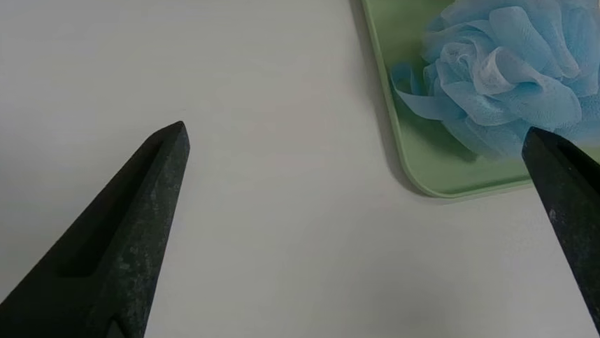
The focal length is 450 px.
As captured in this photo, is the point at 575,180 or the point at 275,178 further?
the point at 275,178

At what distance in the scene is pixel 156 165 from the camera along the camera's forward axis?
104mm

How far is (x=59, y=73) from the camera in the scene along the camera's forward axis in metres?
0.304

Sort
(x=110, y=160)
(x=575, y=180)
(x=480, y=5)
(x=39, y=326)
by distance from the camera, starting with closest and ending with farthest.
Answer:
1. (x=39, y=326)
2. (x=575, y=180)
3. (x=480, y=5)
4. (x=110, y=160)

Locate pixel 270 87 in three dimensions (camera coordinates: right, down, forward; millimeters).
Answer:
(-21, -59, 329)

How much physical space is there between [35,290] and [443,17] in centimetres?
29.1

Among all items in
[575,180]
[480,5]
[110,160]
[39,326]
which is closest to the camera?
[39,326]

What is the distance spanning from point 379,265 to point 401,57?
16.2cm

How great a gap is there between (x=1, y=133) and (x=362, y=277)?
25.1 cm

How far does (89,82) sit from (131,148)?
53 millimetres

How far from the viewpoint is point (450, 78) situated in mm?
280

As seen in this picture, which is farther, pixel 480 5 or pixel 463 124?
pixel 463 124

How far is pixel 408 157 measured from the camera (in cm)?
33.4

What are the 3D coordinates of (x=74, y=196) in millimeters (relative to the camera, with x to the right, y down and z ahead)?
(-141, 17, 289)

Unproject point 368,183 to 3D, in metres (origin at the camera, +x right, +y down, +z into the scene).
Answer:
(0.050, 0.010, 0.326)

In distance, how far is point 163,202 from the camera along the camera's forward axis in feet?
0.350

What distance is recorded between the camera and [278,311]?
0.970 ft

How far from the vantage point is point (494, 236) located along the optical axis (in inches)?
13.17

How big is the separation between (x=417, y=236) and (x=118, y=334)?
270mm

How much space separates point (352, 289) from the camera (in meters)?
0.307

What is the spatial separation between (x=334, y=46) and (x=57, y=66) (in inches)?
7.68

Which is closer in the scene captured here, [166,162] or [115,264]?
[115,264]

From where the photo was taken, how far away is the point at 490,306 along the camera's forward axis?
1.056ft
